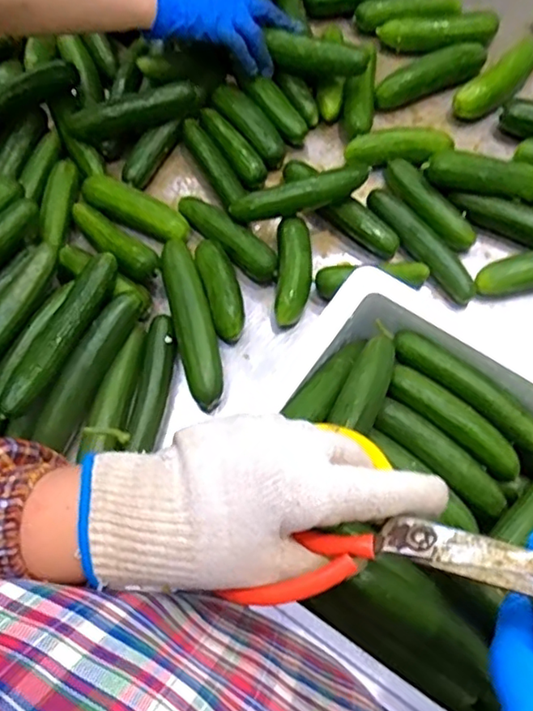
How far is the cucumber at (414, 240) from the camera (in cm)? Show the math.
Edges: (373, 190), (472, 298)
Real size ≈ 15.1 cm
Size in pixels = √((472 - 373)² + (298 - 190)²) = 147 px
Focal length ≈ 590 px
Depth = focal length × real size / size in pixels = 590 × 15.1 / 147 = 60.6 cm
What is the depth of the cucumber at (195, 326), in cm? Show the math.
Edges: (173, 239), (212, 409)
Real size ≈ 17.2 cm
Size in pixels = √((212 - 173)² + (409 - 239)²) = 174 px
Depth = focal length × real size / size in pixels = 590 × 17.2 / 174 = 58.3 cm
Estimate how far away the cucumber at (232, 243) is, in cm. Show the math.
Edges: (182, 197), (275, 279)
Real size ≈ 12.8 cm
Size in pixels = √((275 - 182)² + (279 - 197)²) = 124 px
Depth = focal length × real size / size in pixels = 590 × 12.8 / 124 = 60.9 cm
